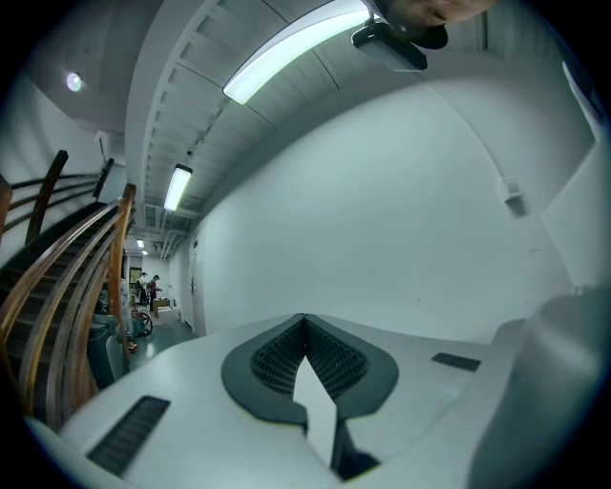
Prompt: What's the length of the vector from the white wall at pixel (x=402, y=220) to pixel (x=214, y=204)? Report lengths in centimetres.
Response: approximately 249.6 cm

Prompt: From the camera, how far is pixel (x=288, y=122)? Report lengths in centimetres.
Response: approximately 120.6 cm

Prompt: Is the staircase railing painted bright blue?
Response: No, it is brown.

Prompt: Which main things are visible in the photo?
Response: A staircase with railings, ceiling lights, pale walls, a corridor with people, and a dark textured gripper.

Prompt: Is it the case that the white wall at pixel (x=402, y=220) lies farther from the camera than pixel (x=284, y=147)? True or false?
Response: false

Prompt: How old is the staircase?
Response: The photo does not reveal its age.

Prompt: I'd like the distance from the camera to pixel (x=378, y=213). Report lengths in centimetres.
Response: approximately 63.6 cm

